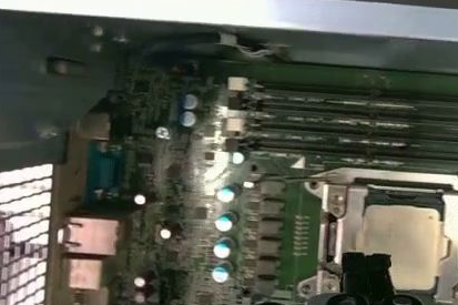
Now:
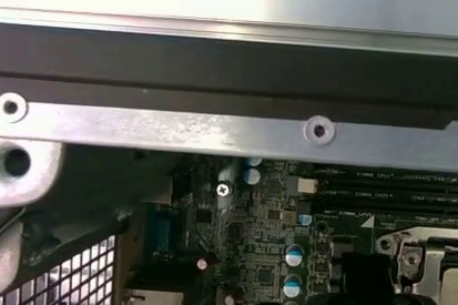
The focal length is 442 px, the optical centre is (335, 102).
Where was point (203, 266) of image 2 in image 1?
[141, 201]
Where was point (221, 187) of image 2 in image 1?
[160, 130]
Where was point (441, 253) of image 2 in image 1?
[364, 191]
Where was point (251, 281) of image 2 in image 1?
[188, 218]
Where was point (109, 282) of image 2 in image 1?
[46, 207]
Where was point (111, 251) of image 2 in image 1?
[48, 178]
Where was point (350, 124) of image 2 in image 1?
out of view
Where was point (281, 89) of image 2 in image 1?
out of view
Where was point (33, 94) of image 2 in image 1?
out of view
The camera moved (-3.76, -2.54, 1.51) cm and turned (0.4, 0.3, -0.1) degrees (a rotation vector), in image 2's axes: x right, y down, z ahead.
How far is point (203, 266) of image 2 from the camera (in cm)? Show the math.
Match in image 1: (141, 201)
Lens distortion: small
Corrected for the turn = (141, 201) rotated by (-0.4, -0.3, 0.1) degrees = (138, 204)
Parallax in x = 138 - 203 = -65 px
Pixels from centre = 138 - 335 = -197 px
Depth = (focal length * move right - pixels from centre * move ahead) / parallax = (442 * (-3.76) - (-197) * 1.51) / (-65) = (-1661.92 - (-297.47)) / (-65) = -1364.45 / (-65) = 21.0 cm
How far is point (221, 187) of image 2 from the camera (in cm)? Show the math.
Match in image 1: (160, 130)
Lens distortion: small
Corrected for the turn = (160, 130) rotated by (-0.4, -0.3, 0.1) degrees = (157, 133)
Parallax in x = 157 - 221 = -64 px
Pixels from centre = 157 - 335 = -178 px
Depth = (focal length * move right - pixels from centre * move ahead) / parallax = (442 * (-3.76) - (-178) * 1.51) / (-64) = (-1661.92 - (-268.78)) / (-64) = -1393.14 / (-64) = 21.8 cm
